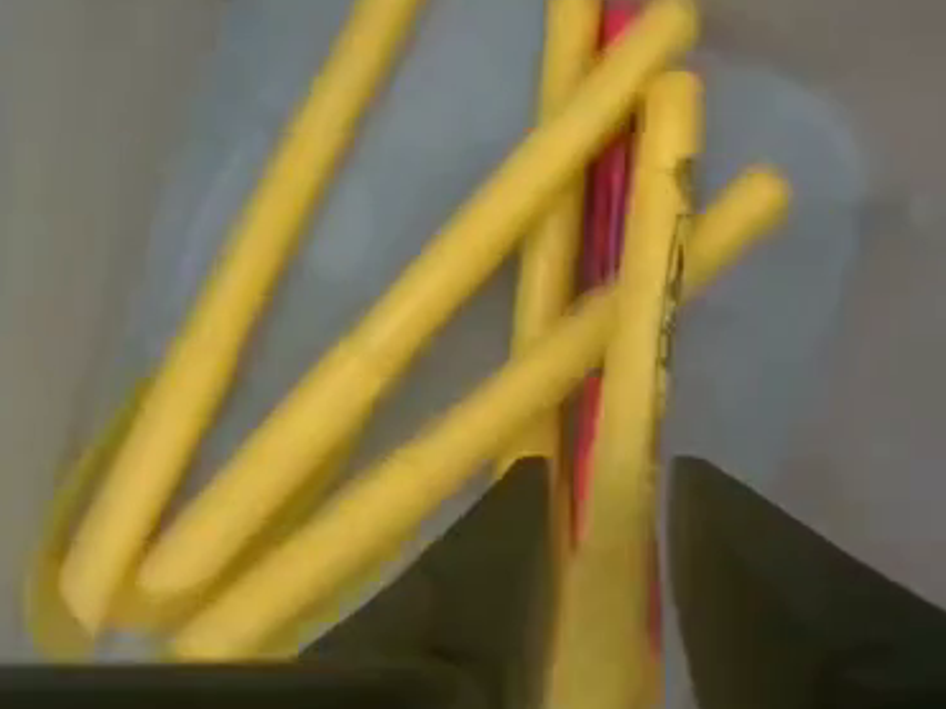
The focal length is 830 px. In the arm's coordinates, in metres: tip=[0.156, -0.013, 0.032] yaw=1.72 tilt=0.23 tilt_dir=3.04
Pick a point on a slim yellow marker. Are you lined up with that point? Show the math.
Slim yellow marker: pixel (381, 503)
Going straight down, the gripper lands at: (613, 490)
Error right in the image ≈ -0.034 m
Error up in the image ≈ -0.009 m
Image right, in the arm's axes = (cos(yaw), sin(yaw)) = (cos(1.72), sin(1.72)) = (-0.149, 0.989)
Image up, in the arm's axes = (-sin(yaw), cos(yaw)) = (-0.989, -0.149)
Move = error right × image right + error up × image up = -0.034 × (-0.149, 0.989) + (-0.009) × (-0.989, -0.149) = (0.014, -0.032) m
Target = tip + move = (0.156, -0.013) + (0.014, -0.032) = (0.170, -0.045) m
Distance to move = √(0.014² + (-0.032)²) = 0.035 m
Lined up (within 0.02 m)? 0.035 ≥ 0.02, so no
